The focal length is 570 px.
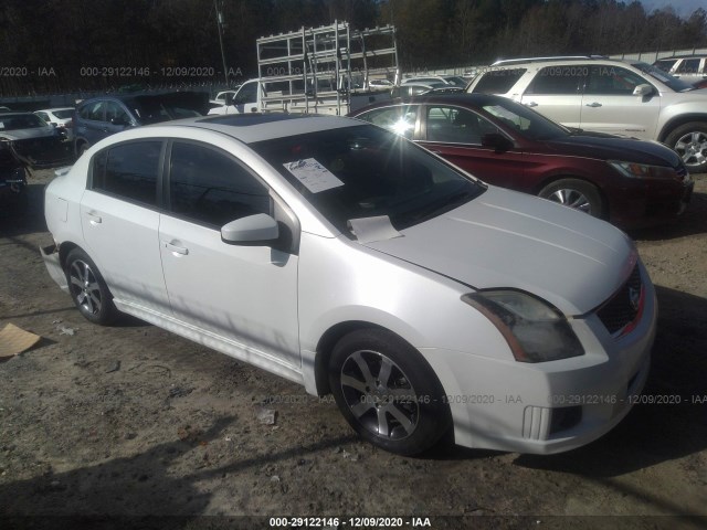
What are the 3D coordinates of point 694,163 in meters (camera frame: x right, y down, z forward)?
(4.95, -1.47, 8.27)

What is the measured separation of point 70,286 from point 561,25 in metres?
56.6

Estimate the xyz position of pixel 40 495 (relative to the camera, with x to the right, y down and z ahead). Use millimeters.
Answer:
(-1511, 1112, 2750)

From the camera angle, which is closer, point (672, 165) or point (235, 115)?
point (235, 115)

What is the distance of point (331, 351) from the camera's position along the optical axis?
293 cm

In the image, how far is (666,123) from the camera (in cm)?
803

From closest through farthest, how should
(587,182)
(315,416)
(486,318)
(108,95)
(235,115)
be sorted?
(486,318) < (315,416) < (235,115) < (587,182) < (108,95)

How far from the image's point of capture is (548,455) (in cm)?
278

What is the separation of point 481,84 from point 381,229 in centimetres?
712

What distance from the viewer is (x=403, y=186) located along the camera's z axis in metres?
3.51

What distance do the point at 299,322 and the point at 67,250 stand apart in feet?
8.46

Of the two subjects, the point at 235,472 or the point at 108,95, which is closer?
the point at 235,472

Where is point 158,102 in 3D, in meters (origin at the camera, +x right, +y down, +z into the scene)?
(-3.60, -3.01, 10.52)

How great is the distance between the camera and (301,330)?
2963 millimetres

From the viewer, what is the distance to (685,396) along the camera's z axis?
3193 millimetres

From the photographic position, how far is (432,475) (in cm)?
271

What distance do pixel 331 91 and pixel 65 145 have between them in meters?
6.76

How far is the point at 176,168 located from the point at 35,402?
1708 millimetres

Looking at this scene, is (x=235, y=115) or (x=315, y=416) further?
(x=235, y=115)

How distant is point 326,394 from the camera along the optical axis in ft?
10.3

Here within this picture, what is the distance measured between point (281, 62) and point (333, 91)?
2.06 metres

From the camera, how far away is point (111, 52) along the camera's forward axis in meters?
42.7

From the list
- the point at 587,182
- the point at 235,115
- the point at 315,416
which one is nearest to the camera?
the point at 315,416
